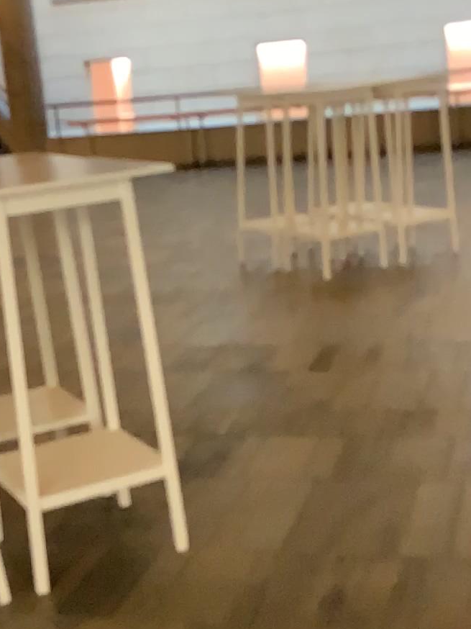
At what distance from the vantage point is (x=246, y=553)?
11.2ft

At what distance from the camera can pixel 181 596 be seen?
3.17m

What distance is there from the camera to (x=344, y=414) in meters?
4.66

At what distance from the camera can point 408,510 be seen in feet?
12.0
